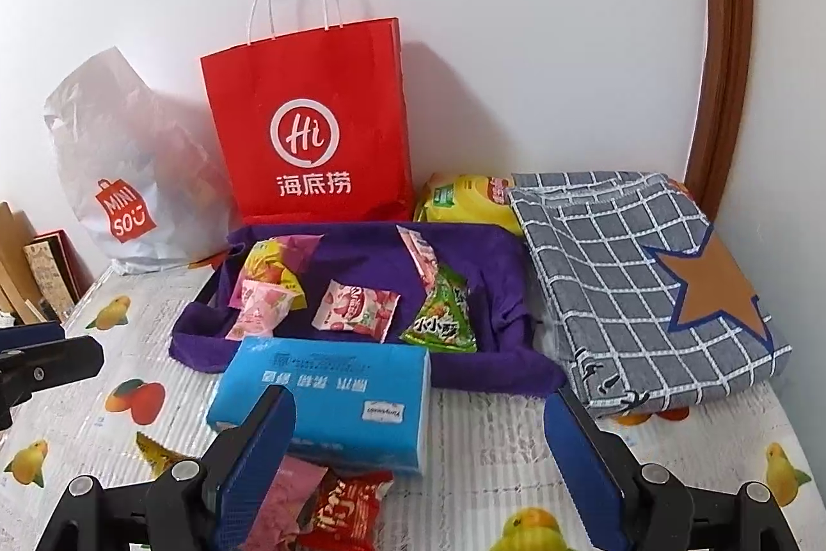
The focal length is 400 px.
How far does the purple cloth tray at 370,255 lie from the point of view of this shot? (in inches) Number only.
18.6

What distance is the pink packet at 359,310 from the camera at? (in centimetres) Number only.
37.5

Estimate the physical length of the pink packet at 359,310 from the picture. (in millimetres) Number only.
74

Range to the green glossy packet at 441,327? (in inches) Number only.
13.4

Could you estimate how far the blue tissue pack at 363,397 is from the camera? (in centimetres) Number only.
25.2

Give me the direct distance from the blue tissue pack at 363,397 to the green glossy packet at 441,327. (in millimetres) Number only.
111

